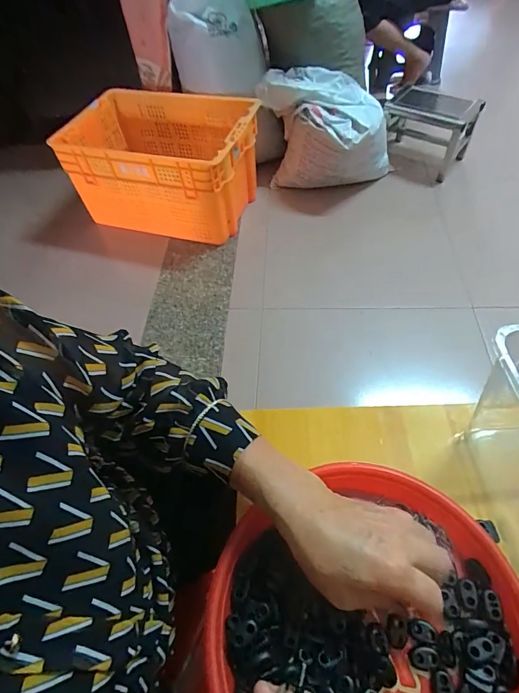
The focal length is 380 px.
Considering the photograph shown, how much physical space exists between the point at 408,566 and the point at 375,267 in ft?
5.285

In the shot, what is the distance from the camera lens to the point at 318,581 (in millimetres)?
268

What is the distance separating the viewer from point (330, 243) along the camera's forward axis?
5.624 feet

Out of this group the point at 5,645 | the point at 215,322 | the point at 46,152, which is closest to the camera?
the point at 5,645

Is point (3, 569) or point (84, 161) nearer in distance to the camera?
point (3, 569)

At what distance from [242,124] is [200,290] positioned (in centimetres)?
52.3

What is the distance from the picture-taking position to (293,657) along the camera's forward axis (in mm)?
287

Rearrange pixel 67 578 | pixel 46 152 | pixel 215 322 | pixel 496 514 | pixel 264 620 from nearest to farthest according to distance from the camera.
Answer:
1. pixel 67 578
2. pixel 264 620
3. pixel 496 514
4. pixel 215 322
5. pixel 46 152

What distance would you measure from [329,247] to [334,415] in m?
1.435

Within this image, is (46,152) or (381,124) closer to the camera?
(381,124)

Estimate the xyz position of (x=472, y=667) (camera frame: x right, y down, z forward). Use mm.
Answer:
(154, 231, 282)

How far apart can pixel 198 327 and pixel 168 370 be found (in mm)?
811

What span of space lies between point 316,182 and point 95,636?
1515mm

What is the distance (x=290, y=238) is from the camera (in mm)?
1730

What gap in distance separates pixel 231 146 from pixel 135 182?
0.357m

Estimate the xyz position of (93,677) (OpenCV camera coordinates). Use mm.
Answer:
(-97, 193, 229)

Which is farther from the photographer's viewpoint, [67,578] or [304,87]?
[304,87]

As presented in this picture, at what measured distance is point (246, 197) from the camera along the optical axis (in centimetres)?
140.3

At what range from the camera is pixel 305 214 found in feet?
5.286

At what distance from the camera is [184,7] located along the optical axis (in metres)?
1.363

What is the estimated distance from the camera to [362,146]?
1.474 m

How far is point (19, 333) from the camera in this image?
25.8 cm

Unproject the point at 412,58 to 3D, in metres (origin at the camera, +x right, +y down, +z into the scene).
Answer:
(0.755, -1.419, 1.860)
